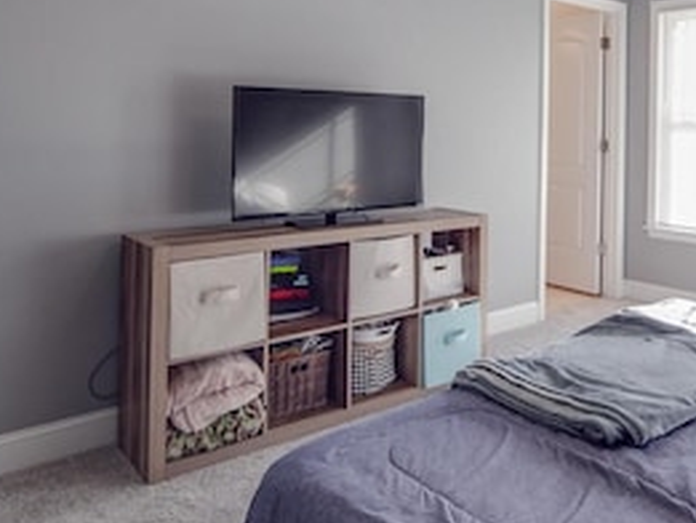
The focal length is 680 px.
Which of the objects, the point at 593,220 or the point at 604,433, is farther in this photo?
the point at 593,220

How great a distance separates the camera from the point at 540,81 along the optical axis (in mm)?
4036

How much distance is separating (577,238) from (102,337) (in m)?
3.29

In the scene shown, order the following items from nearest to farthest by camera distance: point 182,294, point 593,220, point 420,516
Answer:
1. point 420,516
2. point 182,294
3. point 593,220

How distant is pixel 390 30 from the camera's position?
11.3 ft

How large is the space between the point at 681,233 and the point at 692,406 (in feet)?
10.8

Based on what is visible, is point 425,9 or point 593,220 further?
point 593,220

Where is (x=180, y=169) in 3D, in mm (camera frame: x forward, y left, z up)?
(3060, 651, 415)

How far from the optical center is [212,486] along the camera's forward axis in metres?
2.76

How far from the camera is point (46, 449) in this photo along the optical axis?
3.01 meters

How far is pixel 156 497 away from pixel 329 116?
154cm

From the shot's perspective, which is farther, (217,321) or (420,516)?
(217,321)

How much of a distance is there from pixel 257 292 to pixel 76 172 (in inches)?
31.9

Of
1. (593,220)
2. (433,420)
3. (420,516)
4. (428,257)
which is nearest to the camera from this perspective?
(420,516)

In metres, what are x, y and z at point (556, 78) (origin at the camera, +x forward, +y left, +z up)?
(4.92, -1.61, 1.41)

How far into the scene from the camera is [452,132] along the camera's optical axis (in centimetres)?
377

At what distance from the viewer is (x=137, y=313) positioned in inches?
110

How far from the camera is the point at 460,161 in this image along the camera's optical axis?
3.84m

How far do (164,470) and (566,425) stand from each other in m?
1.77

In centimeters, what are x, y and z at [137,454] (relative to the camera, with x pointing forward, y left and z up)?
(290, 69, -65)

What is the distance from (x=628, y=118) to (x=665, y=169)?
0.46m

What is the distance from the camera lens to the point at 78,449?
307cm

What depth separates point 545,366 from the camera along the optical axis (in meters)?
1.70
